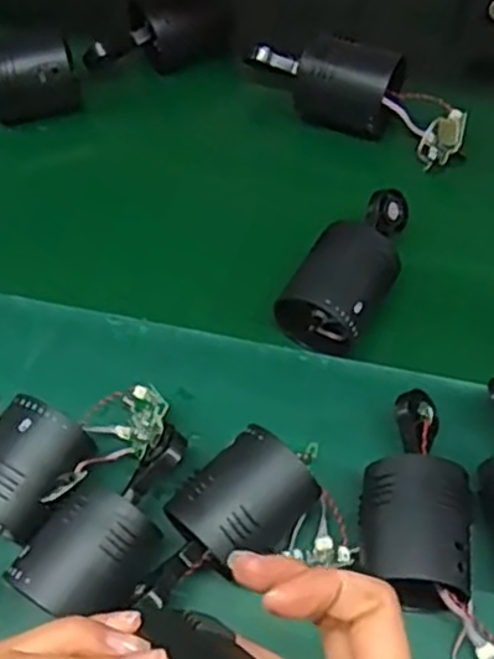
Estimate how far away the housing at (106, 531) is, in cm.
42.3
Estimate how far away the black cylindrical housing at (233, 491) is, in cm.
42.3
